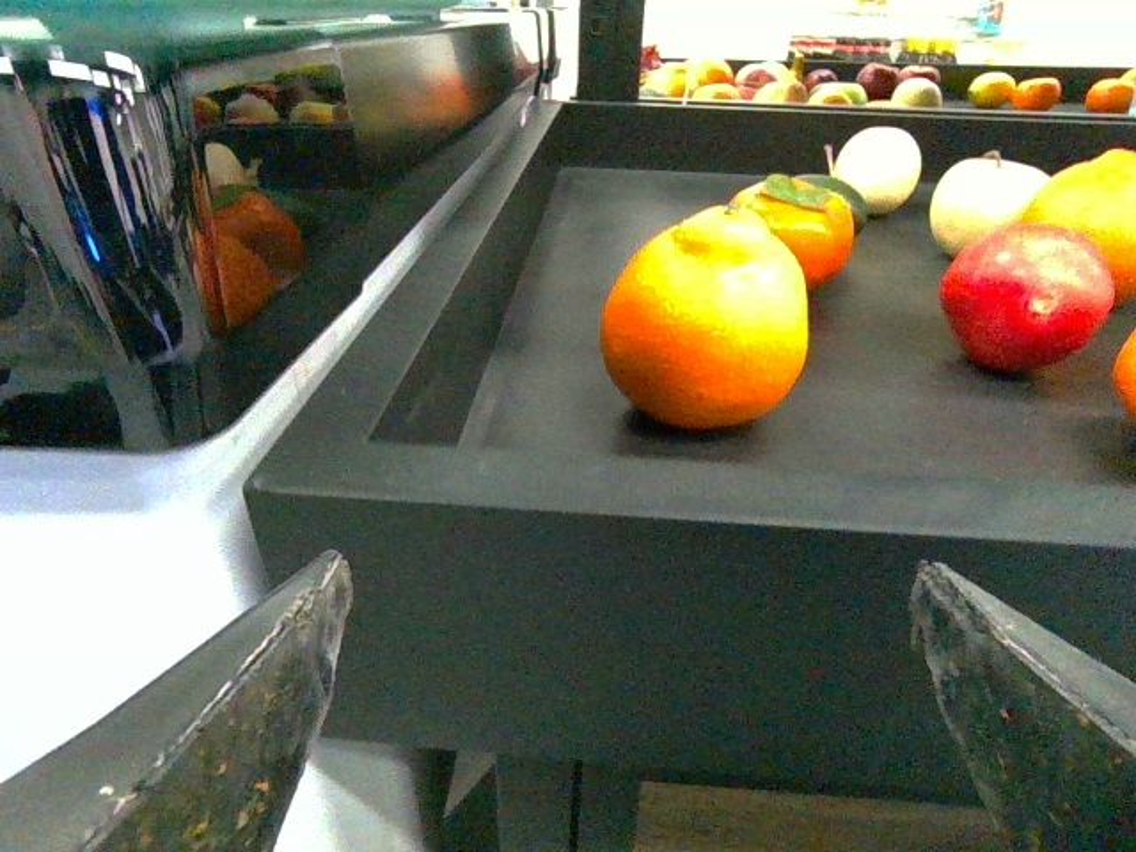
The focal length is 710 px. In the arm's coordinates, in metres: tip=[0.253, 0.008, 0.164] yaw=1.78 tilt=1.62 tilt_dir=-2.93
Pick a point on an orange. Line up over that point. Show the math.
Orange: pixel (707, 320)
Spot straight below the gripper: below the image
Error right in the image ≈ 0.045 m
Error up in the image ≈ 0.180 m
Image right, in the arm's axes = (cos(yaw), sin(yaw)) = (cos(1.78), sin(1.78)) = (-0.208, 0.978)
Image up, in the arm's axes = (-sin(yaw), cos(yaw)) = (-0.978, -0.208)
Move = error right * image right + error up * image up = 0.045 * (-0.208, 0.978) + 0.180 * (-0.978, -0.208) = (-0.185, 0.007) m
Target = tip + move = (0.253, 0.008) + (-0.185, 0.007) = (0.068, 0.015) m
Distance to move = sqrt((-0.185)^2 + 0.007^2) = 0.185 m
Lined up to begin with (within 0.02 m)? 0.185 >= 0.02, so no
